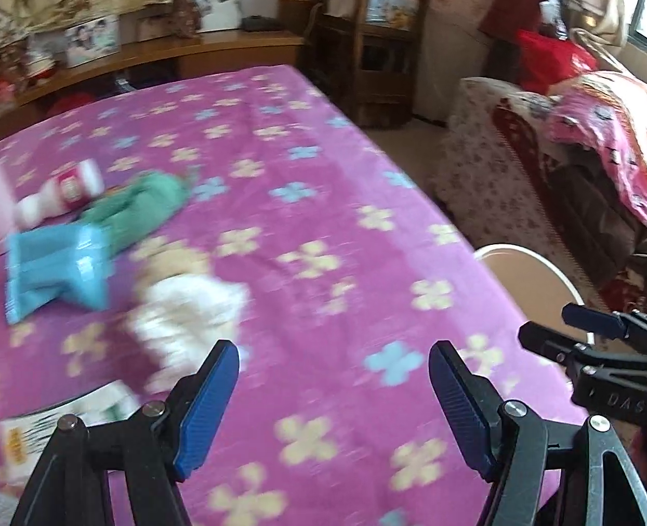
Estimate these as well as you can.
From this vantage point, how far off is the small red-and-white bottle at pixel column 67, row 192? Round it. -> ~27 cm.
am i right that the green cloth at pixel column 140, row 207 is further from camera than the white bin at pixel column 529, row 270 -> No.
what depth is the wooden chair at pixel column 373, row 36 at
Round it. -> ~116 cm.
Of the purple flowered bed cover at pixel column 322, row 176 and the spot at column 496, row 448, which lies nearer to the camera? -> The spot at column 496, row 448.
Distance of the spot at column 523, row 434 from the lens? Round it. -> ~6 cm.
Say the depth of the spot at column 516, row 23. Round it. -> ~91 cm.
